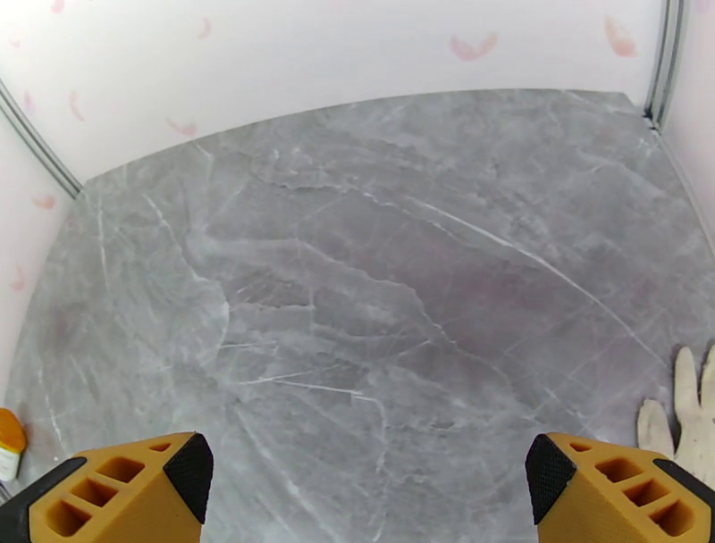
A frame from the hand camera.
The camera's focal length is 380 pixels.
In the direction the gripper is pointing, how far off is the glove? 73 millimetres
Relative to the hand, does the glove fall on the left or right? Right
